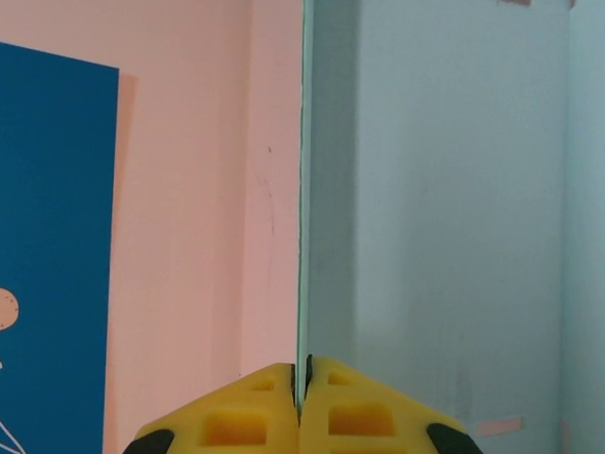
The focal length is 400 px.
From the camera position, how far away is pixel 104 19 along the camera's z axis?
1.253ft

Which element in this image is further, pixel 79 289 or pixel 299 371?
pixel 79 289

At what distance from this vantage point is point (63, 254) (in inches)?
14.17

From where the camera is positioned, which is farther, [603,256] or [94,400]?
[94,400]

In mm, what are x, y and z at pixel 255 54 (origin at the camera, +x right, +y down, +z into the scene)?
(-48, -178, 418)

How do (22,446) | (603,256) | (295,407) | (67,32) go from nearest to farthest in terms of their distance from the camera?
(295,407) < (603,256) < (22,446) < (67,32)

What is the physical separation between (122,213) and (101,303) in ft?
0.29

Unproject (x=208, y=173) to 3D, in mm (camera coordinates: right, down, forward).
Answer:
(-100, -57, 427)

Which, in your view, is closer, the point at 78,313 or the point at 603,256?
the point at 603,256

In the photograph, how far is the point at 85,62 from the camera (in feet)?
1.23

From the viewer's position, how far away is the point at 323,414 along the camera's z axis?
67mm

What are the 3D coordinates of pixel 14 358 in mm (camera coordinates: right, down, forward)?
(-249, 114, 339)

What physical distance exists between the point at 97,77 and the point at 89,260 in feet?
0.57

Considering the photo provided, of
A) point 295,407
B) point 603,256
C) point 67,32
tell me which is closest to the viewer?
point 295,407

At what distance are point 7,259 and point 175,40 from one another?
0.26 meters

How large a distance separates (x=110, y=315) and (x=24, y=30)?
266 millimetres

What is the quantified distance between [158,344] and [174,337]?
1.7 cm

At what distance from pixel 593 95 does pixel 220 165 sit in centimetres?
34.8

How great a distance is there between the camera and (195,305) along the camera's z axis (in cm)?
41.6

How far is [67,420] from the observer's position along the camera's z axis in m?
0.36

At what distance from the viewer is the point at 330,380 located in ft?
0.27

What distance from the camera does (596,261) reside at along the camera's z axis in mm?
139

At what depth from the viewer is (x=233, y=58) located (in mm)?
442
